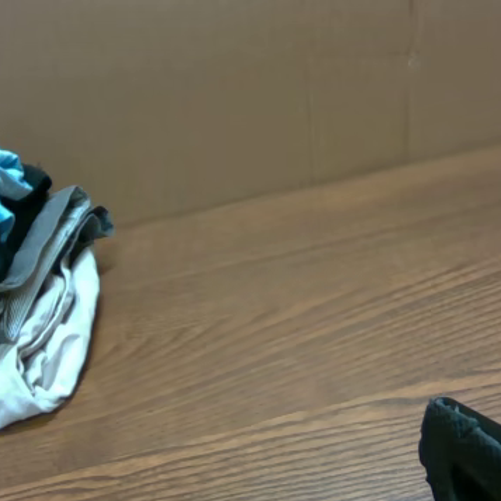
Measured against the claw, the cloth near <27, 378> lies left.
Counting only the direction the gripper points, the cloth near <27, 378> is ahead of the jaw tips by 19.8 cm.
